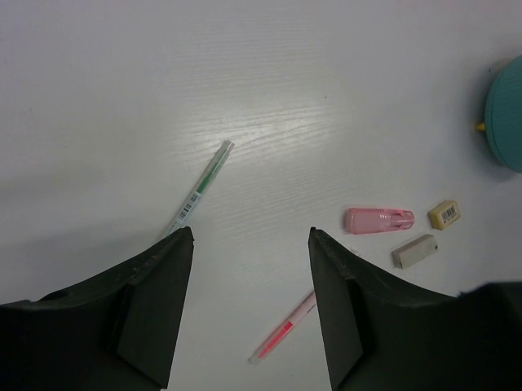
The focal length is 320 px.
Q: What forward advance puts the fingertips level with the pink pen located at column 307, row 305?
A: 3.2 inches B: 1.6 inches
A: B: 1.6 inches
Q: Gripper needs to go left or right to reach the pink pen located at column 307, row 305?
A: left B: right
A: B: right
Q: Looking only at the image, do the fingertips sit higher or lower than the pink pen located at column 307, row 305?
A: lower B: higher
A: B: higher
